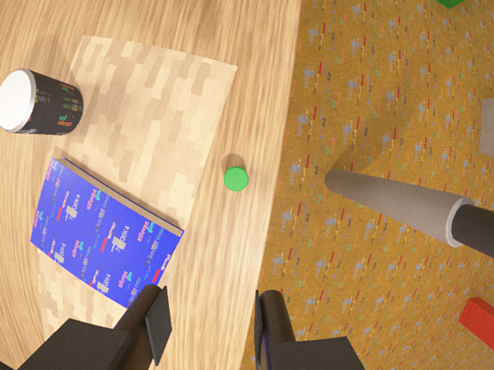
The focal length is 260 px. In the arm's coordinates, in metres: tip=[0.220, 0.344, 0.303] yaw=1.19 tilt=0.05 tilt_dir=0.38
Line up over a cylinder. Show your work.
Cylinder: at (235, 179)
Going straight down, the gripper lands at: (228, 193)
Gap right in the picture ≈ 0.009 m
Gap up in the picture ≈ 0.022 m
Picture right, in the arm's axes = (cos(yaw), sin(yaw)) = (cos(1.19), sin(1.19)) = (0.372, 0.928)
Picture up, in the arm's axes = (-sin(yaw), cos(yaw)) = (-0.928, 0.372)
Move = gap right × picture right + gap up × picture up = 0.009 × (0.372, 0.928) + 0.022 × (-0.928, 0.372) = (-0.017, 0.017) m
Goal = tip + move = (0.220, 0.344) + (-0.017, 0.017) = (0.203, 0.361) m
Length of the move = √((-0.017)² + 0.017²) = 0.024 m
Already lined up (within 0.02 m)? 0.024 ≥ 0.02, so no
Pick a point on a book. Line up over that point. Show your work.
Book: at (101, 233)
Going straight down, the gripper lands at: (228, 193)
Gap right in the picture ≈ -0.165 m
Gap up in the picture ≈ -0.052 m
Picture right, in the arm's axes = (cos(yaw), sin(yaw)) = (cos(1.19), sin(1.19)) = (0.372, 0.928)
Picture up, in the arm's axes = (-sin(yaw), cos(yaw)) = (-0.928, 0.372)
Move = gap right × picture right + gap up × picture up = -0.165 × (0.372, 0.928) + (-0.052) × (-0.928, 0.372) = (-0.013, -0.172) m
Goal = tip + move = (0.220, 0.344) + (-0.013, -0.172) = (0.207, 0.172) m
Length of the move = √((-0.013)² + (-0.172)²) = 0.172 m
Already lined up (within 0.02 m)? 0.172 ≥ 0.02, so no
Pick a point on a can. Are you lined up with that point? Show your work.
Can: at (38, 104)
Going straight down, the gripper lands at: (228, 193)
Gap right in the picture ≈ -0.205 m
Gap up in the picture ≈ 0.108 m
Picture right, in the arm's axes = (cos(yaw), sin(yaw)) = (cos(1.19), sin(1.19)) = (0.372, 0.928)
Picture up, in the arm's axes = (-sin(yaw), cos(yaw)) = (-0.928, 0.372)
Move = gap right × picture right + gap up × picture up = -0.205 × (0.372, 0.928) + 0.108 × (-0.928, 0.372) = (-0.176, -0.150) m
Goal = tip + move = (0.220, 0.344) + (-0.176, -0.150) = (0.044, 0.194) m
Length of the move = √((-0.176)² + (-0.150)²) = 0.231 m
Lined up (within 0.02 m)? 0.231 ≥ 0.02, so no
